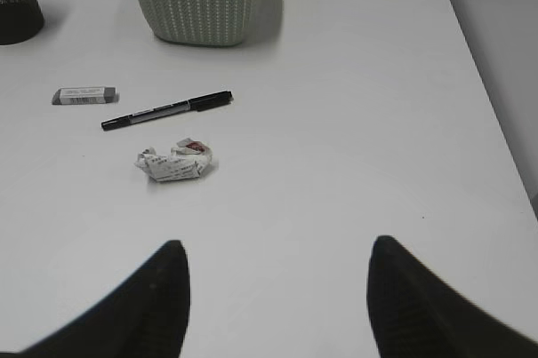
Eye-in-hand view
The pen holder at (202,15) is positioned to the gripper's left.
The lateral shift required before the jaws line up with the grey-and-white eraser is 21.0 cm to the left.
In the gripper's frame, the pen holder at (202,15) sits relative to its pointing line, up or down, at 4.0 cm up.
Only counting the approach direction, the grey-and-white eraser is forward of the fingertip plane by 35.8 cm.
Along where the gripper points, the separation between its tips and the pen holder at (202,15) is 43.0 cm.
